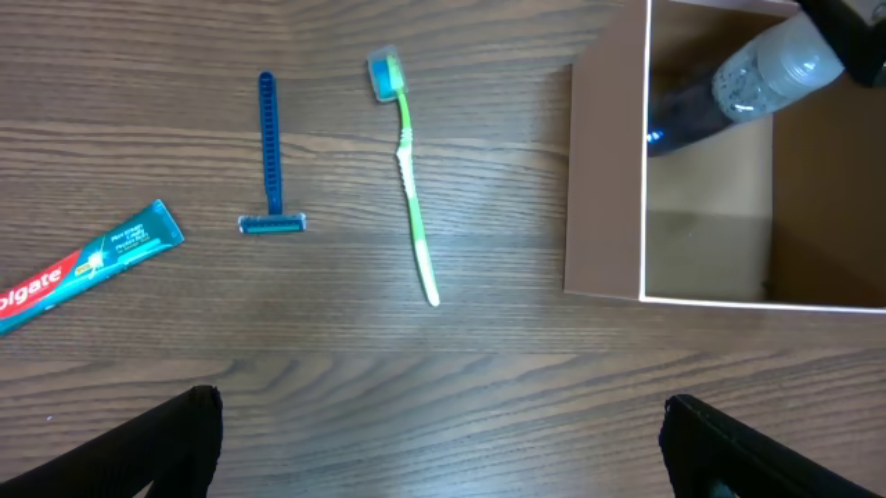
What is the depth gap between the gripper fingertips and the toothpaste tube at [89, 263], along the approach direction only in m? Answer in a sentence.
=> Measured along the approach axis, the fingertips are short of the toothpaste tube at [89, 263] by 0.183 m.
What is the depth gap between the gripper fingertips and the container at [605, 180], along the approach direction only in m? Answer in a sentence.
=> Measured along the approach axis, the fingertips are short of the container at [605, 180] by 0.217 m.
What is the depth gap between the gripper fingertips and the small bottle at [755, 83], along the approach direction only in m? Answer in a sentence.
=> Measured along the approach axis, the fingertips are short of the small bottle at [755, 83] by 0.198 m.
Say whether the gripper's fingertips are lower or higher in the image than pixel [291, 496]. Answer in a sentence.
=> In the image, the gripper's fingertips appear higher than pixel [291, 496].
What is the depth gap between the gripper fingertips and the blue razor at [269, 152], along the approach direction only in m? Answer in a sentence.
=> Measured along the approach axis, the fingertips are short of the blue razor at [269, 152] by 0.241 m.
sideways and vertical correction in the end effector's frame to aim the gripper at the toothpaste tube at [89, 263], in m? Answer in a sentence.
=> Aligning the claw with the toothpaste tube at [89, 263] in the gripper frame takes 0.229 m to the left and 0.062 m down.
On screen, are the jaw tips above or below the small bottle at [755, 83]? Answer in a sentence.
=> The jaw tips appear below the small bottle at [755, 83] in the photo.
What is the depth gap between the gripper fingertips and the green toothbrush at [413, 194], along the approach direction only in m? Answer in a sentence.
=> Measured along the approach axis, the fingertips are short of the green toothbrush at [413, 194] by 0.242 m.
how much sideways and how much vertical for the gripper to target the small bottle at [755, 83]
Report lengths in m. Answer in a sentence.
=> The gripper is lined up with the small bottle at [755, 83] once it moves 0.177 m to the right and 0.046 m up.
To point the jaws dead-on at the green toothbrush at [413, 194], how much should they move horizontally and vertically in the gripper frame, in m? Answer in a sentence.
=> The sideways and vertical offset from the gripper's axis to the green toothbrush at [413, 194] is 0.022 m to the left and 0.036 m down.
